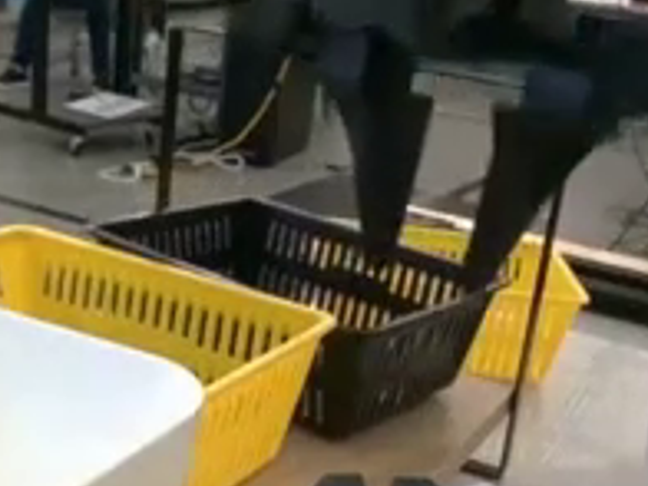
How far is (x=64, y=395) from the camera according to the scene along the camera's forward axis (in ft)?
0.977

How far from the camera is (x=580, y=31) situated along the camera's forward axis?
372 mm

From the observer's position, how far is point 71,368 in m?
0.294

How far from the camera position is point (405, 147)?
40.7cm

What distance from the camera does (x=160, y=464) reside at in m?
0.259

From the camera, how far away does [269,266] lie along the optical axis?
63.1 centimetres

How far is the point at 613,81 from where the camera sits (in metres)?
0.368

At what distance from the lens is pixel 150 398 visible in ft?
0.929
